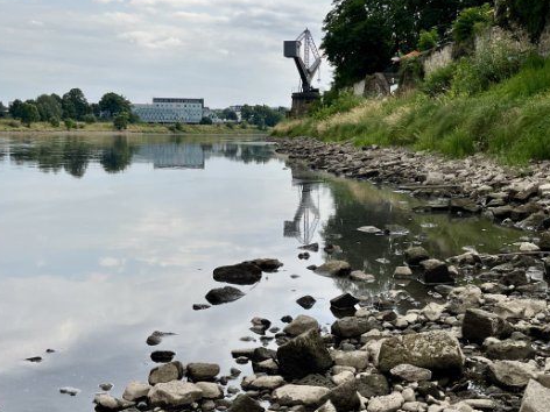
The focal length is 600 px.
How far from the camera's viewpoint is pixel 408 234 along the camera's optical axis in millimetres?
7273

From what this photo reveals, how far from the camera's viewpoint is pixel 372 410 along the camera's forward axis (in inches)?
111

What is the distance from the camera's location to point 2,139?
176 ft

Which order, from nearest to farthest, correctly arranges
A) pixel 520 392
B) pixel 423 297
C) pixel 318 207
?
1. pixel 520 392
2. pixel 423 297
3. pixel 318 207

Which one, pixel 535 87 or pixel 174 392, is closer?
pixel 174 392

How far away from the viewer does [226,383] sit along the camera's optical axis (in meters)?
3.33

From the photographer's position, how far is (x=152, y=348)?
3977mm

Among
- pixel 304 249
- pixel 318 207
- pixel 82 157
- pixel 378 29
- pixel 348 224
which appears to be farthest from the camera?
pixel 378 29

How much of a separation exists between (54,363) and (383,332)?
6.72 ft

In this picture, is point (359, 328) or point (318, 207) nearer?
point (359, 328)

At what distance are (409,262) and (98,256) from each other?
3.43 meters

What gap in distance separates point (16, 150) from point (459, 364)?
32.0 meters

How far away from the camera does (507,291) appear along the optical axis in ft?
15.0

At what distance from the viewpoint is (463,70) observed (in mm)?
20265

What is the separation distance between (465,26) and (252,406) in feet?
88.2

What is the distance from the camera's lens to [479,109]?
13904 millimetres

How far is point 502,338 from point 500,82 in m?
16.8

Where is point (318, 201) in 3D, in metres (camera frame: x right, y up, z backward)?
(0.81, 0.08, -10.83)

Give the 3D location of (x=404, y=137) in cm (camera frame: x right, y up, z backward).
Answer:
(410, 215, -1851)

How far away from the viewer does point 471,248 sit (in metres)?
6.28

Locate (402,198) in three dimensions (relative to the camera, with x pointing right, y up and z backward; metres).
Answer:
(2.31, 0.14, -10.64)

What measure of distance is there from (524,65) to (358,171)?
23.7 feet

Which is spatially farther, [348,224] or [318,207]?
[318,207]
